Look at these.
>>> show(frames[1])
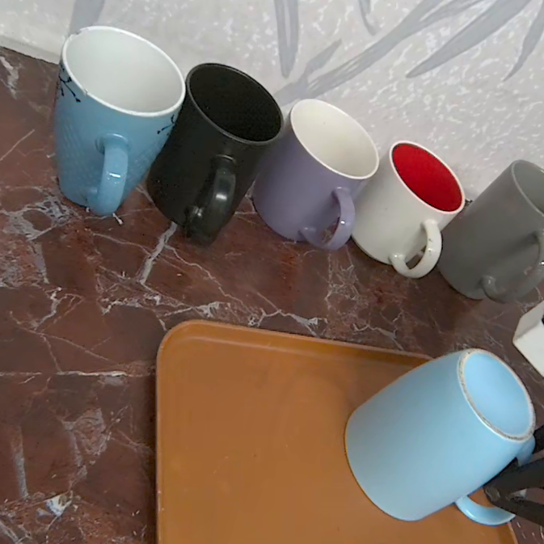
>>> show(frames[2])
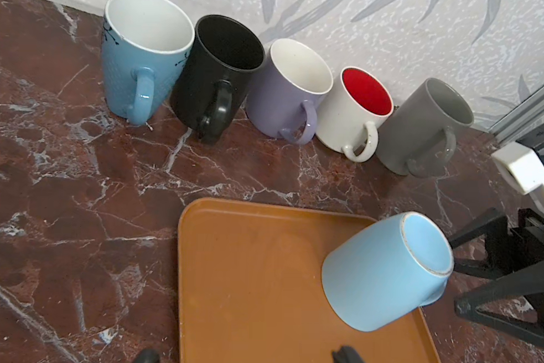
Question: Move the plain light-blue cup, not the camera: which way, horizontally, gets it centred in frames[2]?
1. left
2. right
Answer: 1

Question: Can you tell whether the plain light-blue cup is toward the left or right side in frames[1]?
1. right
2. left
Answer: 1

